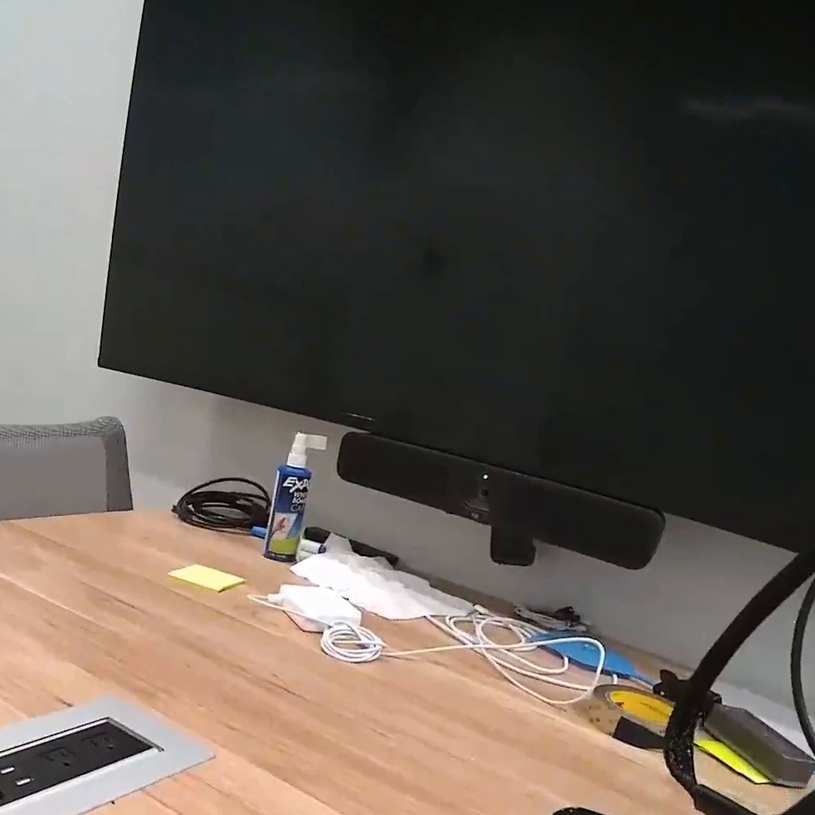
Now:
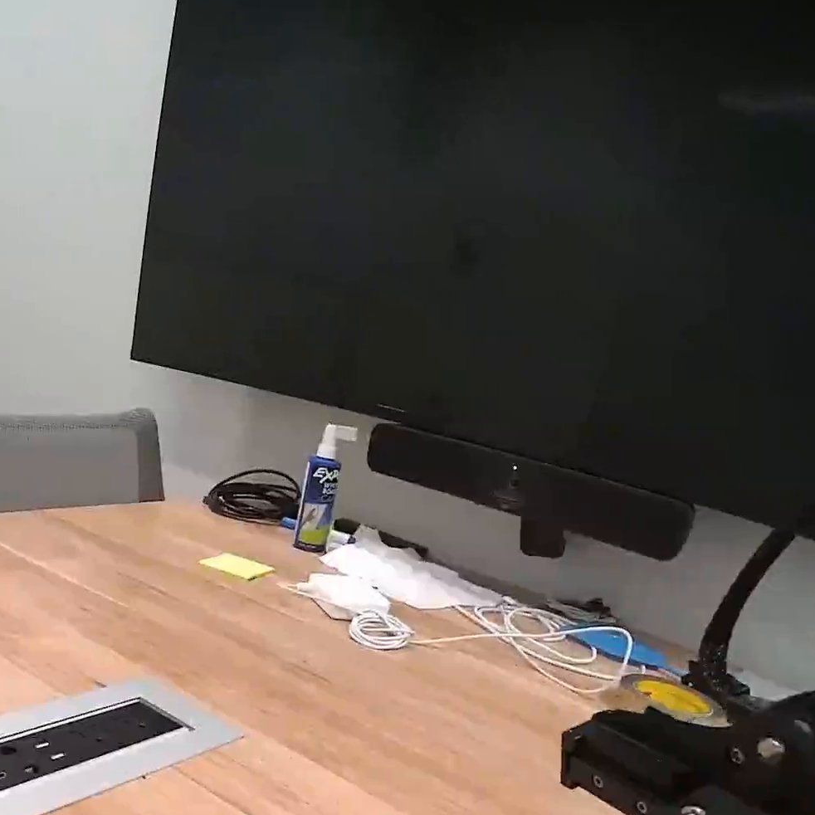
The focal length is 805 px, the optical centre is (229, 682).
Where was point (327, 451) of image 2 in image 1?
[297, 460]
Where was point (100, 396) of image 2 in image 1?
[67, 403]
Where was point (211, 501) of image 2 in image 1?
[180, 510]
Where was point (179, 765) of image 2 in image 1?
[148, 788]
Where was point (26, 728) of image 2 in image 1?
out of view
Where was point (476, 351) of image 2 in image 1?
[445, 360]
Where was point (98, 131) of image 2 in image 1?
[64, 136]
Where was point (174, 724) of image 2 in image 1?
[143, 744]
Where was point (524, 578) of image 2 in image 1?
[496, 587]
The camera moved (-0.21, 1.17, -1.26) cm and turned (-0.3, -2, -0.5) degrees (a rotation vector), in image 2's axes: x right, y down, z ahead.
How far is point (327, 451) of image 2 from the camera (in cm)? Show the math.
Same point in image 1: (297, 460)
Lens distortion: small
Corrected for the turn = (297, 460) rotated by (0.3, 2, 0.5) degrees = (327, 455)
Disparity in y = 455 - 451 = 4 px, too small to triangulate
Depth ≈ 118.0 cm
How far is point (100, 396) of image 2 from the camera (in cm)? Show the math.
Same point in image 1: (67, 403)
Lens distortion: small
Corrected for the turn = (67, 403) rotated by (0.3, 2, 0.5) degrees = (98, 399)
Disparity in y = 399 - 396 = 3 px, too small to triangulate
Depth ≈ 175.9 cm
